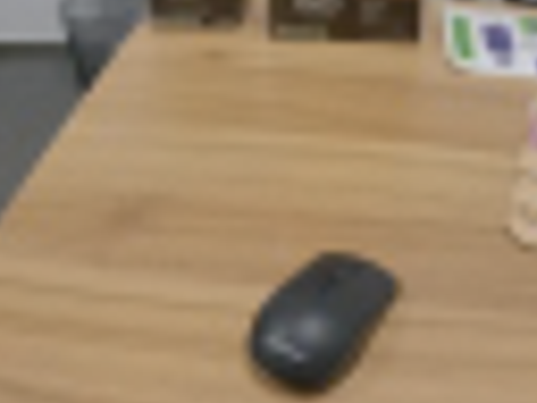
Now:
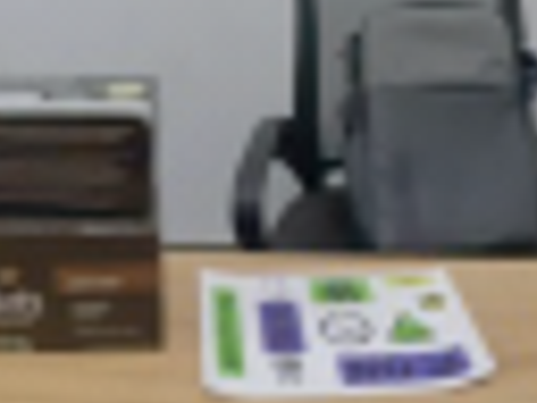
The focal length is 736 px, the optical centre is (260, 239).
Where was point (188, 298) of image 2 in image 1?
[436, 15]
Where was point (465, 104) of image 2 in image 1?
out of view
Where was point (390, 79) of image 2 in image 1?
out of view
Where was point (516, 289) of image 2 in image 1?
out of view
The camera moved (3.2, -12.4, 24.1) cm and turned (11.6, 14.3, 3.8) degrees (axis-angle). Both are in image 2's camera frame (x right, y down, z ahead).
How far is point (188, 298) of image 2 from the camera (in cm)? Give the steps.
Match in image 1: (436, 15)
Lens distortion: too large to triangulate
Estimated depth ≈ 54.7 cm
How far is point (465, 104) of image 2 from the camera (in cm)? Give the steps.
Match in image 1: out of view, so can't triangulate
Estimated depth ≈ 113.3 cm
